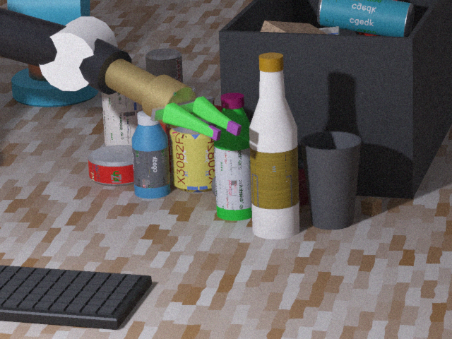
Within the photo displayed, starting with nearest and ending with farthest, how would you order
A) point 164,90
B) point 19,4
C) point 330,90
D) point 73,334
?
point 73,334
point 164,90
point 330,90
point 19,4

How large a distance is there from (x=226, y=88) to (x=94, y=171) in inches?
8.89

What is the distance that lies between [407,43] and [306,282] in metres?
0.38

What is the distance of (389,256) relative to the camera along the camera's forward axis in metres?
2.12

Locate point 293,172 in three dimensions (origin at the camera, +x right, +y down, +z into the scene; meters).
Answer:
(0.084, 0.004, 2.171)

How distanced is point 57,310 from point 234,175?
369 mm

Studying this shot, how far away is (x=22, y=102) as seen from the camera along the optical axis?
9.116ft

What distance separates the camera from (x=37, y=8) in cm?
272.6

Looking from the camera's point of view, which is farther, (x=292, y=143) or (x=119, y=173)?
(x=119, y=173)

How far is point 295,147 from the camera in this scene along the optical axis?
2.17 meters

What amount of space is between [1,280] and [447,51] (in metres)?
0.81

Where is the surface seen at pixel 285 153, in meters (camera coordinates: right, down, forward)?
(0.074, -0.020, 2.154)

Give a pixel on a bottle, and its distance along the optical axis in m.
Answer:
(233, 163), 2.229 m

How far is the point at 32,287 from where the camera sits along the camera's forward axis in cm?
202.9

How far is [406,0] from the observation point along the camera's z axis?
2.61 metres

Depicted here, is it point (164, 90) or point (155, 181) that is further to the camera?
point (155, 181)

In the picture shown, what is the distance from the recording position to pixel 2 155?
2545 millimetres

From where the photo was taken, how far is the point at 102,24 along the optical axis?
7.449ft
